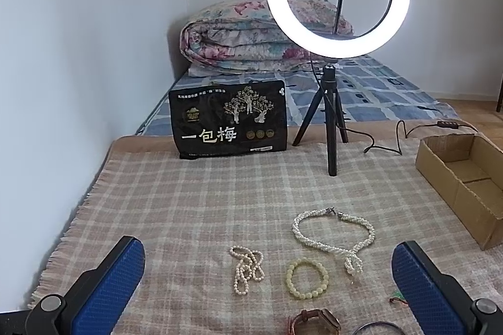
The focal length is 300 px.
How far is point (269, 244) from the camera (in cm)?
40.6
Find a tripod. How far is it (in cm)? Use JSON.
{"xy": [330, 85], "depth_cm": 54.3}
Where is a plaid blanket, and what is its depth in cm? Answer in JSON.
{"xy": [217, 199], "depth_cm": 49.5}
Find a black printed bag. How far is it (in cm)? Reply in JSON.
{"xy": [229, 124], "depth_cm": 59.7}
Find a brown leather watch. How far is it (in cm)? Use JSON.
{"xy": [312, 332], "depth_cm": 28.5}
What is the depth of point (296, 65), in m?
1.256
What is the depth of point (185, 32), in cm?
110.7
